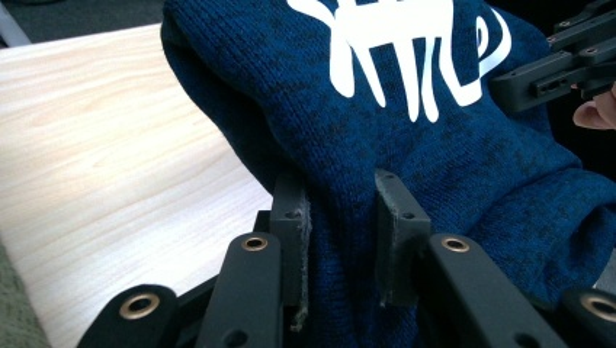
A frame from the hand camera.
the sweater at (406, 123) z distance from camera: 0.119 m
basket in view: No
point (196, 148) camera depth: 0.315 m
